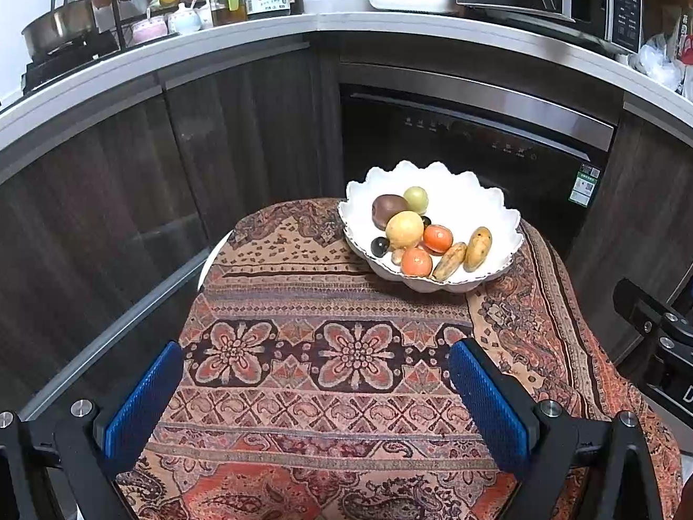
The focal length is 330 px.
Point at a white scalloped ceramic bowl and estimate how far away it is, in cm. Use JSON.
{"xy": [493, 210], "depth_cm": 48.1}
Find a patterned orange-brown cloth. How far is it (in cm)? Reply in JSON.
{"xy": [329, 394], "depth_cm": 33.2}
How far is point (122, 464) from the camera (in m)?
0.060
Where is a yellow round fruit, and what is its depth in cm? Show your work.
Position in the image: (403, 229)
Opposite edges: (387, 239), (423, 221)
Size in the image = sqrt((423 - 387)^2 + (239 - 221)^2) = 40 px
Physical size ≈ 6.0 cm
Distance from the camera = focal length * physical size / size in the image = 330 * 6.0 / 40 = 49.5 cm
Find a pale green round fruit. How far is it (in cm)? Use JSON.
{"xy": [416, 199], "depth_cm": 52.6}
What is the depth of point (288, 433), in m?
0.300
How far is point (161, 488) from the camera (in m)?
0.245
